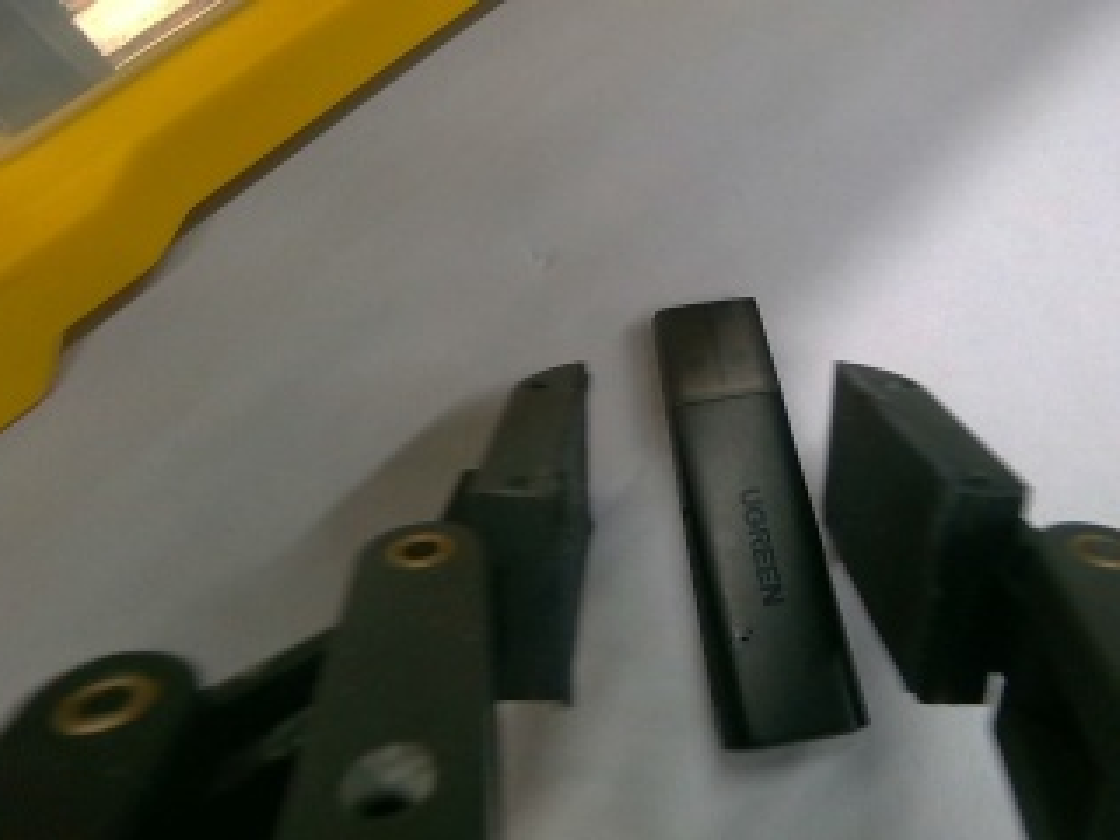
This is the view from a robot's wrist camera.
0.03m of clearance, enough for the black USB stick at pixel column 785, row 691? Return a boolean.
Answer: True
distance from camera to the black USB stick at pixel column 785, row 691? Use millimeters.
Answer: 94mm.
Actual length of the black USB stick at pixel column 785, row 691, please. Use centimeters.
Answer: 6.1cm.
